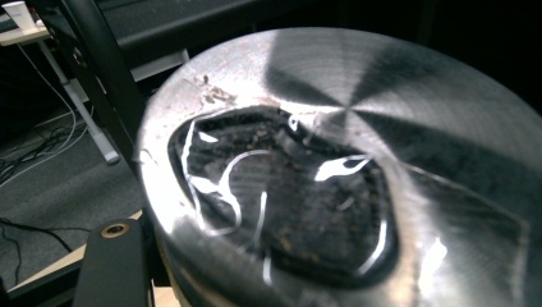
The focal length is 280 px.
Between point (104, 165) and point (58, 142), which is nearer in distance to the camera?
point (104, 165)

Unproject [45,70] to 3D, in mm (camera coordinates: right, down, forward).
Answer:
(-1527, -558, 1868)

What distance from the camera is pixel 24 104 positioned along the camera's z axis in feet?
6.209

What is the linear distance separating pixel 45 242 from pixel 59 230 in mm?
71

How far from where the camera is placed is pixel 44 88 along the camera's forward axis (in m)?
1.928

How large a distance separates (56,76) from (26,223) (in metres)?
1.035

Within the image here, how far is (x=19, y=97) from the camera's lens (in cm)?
186.1

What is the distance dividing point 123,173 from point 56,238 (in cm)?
47.9

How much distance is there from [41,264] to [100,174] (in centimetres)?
58.0

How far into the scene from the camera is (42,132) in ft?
6.671

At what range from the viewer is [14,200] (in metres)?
1.584

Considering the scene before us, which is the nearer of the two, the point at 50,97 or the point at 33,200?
the point at 33,200

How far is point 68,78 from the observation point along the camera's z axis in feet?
5.937

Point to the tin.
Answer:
(332, 173)

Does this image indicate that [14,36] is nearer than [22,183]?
Yes

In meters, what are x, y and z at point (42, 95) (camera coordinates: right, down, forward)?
(-1.605, -0.408, 1.941)

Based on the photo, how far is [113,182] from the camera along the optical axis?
1630 mm

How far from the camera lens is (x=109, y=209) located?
1.471 metres
